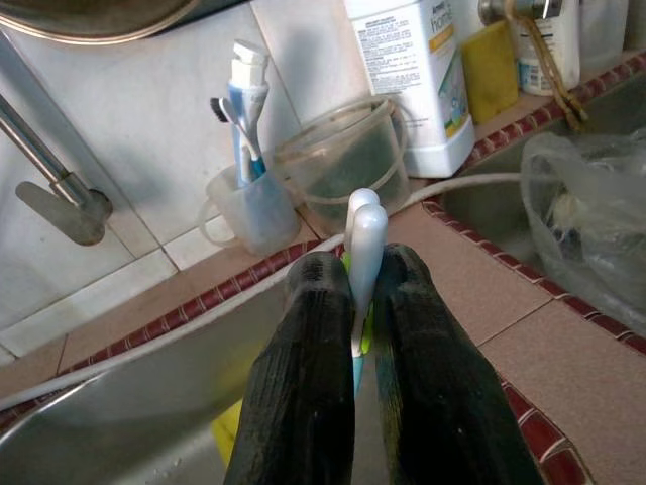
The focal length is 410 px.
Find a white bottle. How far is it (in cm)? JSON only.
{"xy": [409, 50], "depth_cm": 33.8}
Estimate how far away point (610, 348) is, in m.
0.218
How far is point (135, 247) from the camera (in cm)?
41.8
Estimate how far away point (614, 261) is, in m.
0.406
